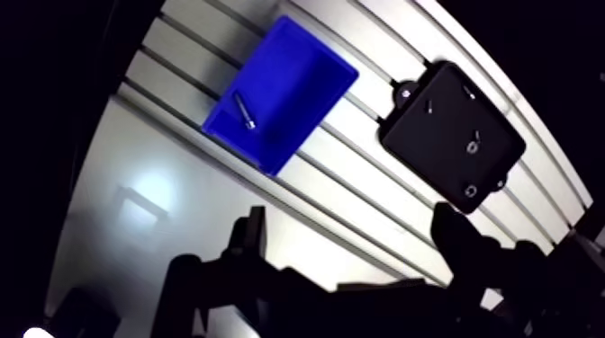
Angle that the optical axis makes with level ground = 67 degrees
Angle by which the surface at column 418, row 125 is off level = 2 degrees
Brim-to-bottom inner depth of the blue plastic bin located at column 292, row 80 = 0.07 metres
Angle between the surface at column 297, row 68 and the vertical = 88 degrees
